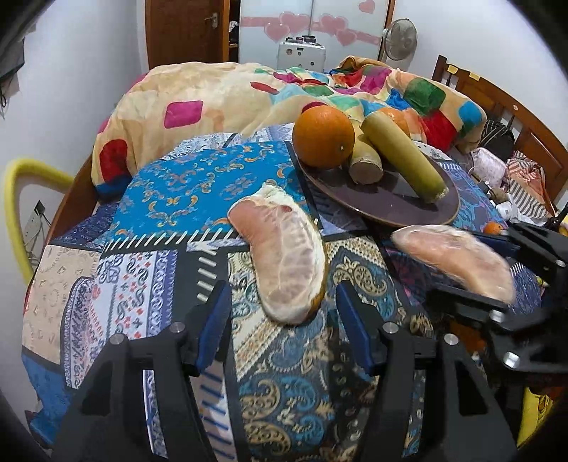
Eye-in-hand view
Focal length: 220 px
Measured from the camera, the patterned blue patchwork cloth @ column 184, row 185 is 204 mm away.
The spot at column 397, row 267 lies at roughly 154 mm from the camera.
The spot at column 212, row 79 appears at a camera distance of 539 mm.
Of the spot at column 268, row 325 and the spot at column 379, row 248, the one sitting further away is the spot at column 379, row 248.
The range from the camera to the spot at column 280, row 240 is 146 mm.
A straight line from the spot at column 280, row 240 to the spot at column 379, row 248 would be 82 mm long.
